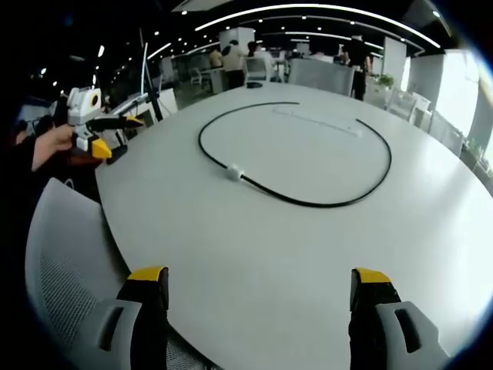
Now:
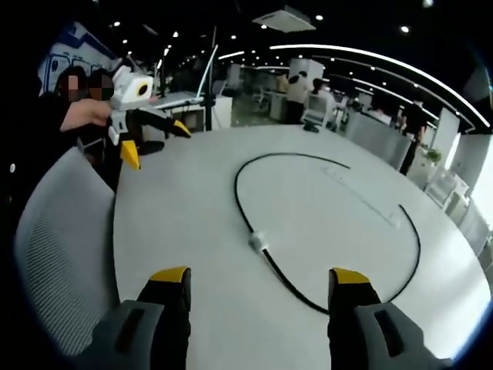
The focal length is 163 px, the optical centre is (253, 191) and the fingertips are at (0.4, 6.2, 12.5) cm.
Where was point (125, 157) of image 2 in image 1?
[98, 153]
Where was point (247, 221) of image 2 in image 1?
[219, 163]
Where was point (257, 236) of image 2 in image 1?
[231, 167]
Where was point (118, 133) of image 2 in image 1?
[86, 139]
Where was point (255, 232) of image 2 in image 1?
[229, 166]
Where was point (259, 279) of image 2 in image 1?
[247, 199]
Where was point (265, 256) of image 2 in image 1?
[245, 180]
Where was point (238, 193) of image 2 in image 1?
[204, 148]
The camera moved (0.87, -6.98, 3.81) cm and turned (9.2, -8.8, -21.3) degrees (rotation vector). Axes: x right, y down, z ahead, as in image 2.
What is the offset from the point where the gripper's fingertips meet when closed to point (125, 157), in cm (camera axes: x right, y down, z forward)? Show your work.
In image 1: (98, 153)
Lens distortion: too large to triangulate
Estimated depth ≈ 17.6 cm
Right of the camera ≈ -18.1 cm
Down from the camera ≈ -4.8 cm
Offset = (right, down, depth) - fingertips = (-18.1, -4.8, 17.6) - (0.4, 6.2, 12.5) = (-18.5, -11.0, 5.1) cm
Is that point where the fingertips would close? no
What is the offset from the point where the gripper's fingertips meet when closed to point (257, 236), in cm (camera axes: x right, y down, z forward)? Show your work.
In image 1: (231, 167)
Lens distortion: small
Corrected for the turn = (231, 167) rotated by (-9.2, 8.8, 21.3) degrees = (261, 191)
Parallax in y = 191 - 236 = -45 px
Pixels from centre = 191 - 191 = 0 px
Depth = (focal length × move down - pixels from centre × move ahead) / parallax = (163 × (-6.98) - 0 × 3.81) / (-45) = (-1137.74 - 0) / (-45) = -1137.74 / (-45) = 25.3 cm
Right of the camera = (x - centre x) × depth / focal length = (257 - 253) × 25.3 / 163 = 0.6 cm
Down from the camera = (y - centre y) × depth / focal length = (236 - 191) × 25.3 / 163 = 7.0 cm
Offset = (right, down, depth) - fingertips = (0.6, 7.0, 25.3) - (0.4, 6.2, 12.5) = (0.2, 0.8, 12.8) cm
Is that point where the fingertips would close? no
